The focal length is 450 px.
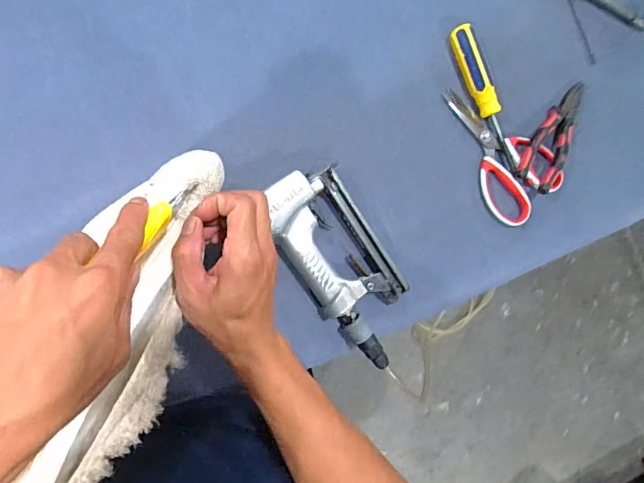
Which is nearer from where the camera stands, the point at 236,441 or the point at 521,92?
the point at 236,441

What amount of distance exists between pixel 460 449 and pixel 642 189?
998 mm

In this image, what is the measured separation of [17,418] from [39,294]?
56mm

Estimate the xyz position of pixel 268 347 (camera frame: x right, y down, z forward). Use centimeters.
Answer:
(-4.1, 8.2, 34.7)

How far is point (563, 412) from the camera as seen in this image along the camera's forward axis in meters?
1.418

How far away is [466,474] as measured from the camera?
1.323 meters

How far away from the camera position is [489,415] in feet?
4.505

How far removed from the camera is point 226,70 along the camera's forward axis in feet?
1.739

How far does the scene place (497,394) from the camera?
137.7cm

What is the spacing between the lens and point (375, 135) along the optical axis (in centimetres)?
54.9

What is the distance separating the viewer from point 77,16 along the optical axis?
1.625ft

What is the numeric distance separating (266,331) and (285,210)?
0.601 ft

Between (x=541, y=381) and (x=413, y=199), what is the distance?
1.135 meters

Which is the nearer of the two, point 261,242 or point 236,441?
point 261,242

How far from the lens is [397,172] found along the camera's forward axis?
56.2 centimetres

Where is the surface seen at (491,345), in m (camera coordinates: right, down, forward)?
(0.524, 0.322, 1.378)

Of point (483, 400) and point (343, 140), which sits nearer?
point (343, 140)

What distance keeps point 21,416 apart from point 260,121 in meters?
0.407

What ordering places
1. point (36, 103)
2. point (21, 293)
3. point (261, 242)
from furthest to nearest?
point (36, 103), point (261, 242), point (21, 293)

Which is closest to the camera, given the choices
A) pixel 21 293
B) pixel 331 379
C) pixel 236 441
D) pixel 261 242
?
pixel 21 293

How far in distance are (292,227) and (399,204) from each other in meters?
0.150

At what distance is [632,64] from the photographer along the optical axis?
0.597m

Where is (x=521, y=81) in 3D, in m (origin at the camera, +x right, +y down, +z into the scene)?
(0.256, -0.206, 0.573)
